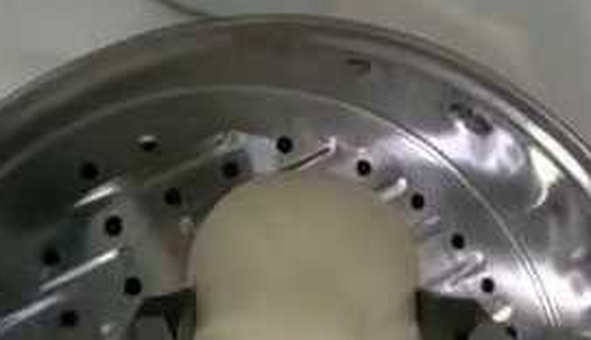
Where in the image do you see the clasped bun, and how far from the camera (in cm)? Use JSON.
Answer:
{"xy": [304, 277], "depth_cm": 23.4}

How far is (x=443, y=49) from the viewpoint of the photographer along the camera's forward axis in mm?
242

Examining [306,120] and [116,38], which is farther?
[116,38]

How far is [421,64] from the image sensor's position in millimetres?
242

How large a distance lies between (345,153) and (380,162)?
0.050 ft

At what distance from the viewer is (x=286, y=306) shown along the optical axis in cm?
23.1

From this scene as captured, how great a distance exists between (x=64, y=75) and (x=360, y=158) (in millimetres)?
136

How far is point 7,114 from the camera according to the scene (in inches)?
7.60

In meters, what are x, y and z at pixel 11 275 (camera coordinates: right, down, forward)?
(-0.101, 0.037, 0.255)

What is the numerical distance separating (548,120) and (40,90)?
0.16 meters

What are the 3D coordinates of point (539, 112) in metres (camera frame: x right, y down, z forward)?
(0.081, -0.019, 0.242)

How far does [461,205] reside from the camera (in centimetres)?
29.8

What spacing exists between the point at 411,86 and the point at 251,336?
10.6cm

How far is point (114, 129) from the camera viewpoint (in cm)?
27.1

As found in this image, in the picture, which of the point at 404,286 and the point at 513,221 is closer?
the point at 404,286

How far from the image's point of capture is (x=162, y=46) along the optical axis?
0.700 feet

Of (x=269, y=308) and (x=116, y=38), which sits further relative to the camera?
(x=116, y=38)

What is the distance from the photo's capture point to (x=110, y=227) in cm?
26.9
